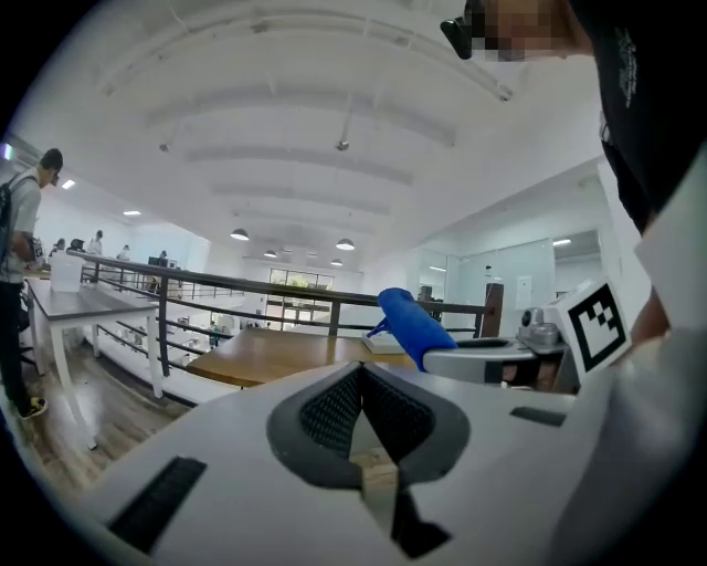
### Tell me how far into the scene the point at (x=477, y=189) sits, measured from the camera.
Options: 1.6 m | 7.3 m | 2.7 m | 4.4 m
1.6 m

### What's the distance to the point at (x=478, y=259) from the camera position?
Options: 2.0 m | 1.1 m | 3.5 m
3.5 m

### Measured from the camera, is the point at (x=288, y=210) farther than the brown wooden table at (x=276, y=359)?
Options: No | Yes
Yes

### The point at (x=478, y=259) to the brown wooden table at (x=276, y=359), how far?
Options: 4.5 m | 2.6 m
4.5 m

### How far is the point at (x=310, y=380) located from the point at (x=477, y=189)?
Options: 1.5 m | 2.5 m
2.5 m

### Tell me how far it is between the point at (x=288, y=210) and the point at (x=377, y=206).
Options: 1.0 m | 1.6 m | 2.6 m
2.6 m

